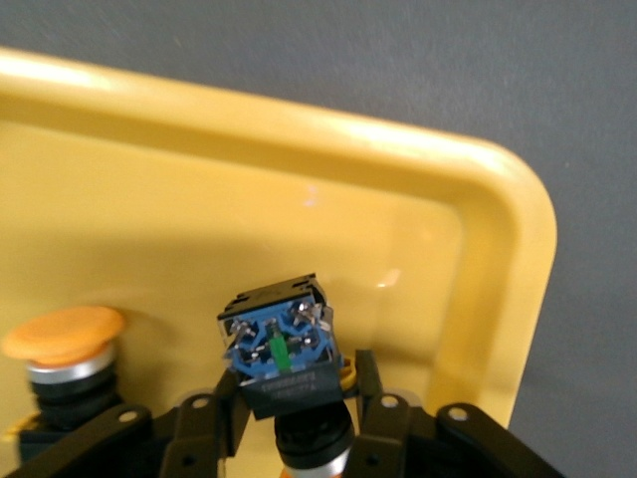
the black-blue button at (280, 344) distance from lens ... 12cm
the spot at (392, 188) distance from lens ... 17cm
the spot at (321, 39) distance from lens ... 16cm
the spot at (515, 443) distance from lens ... 10cm
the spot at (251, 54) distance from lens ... 16cm
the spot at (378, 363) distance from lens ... 18cm
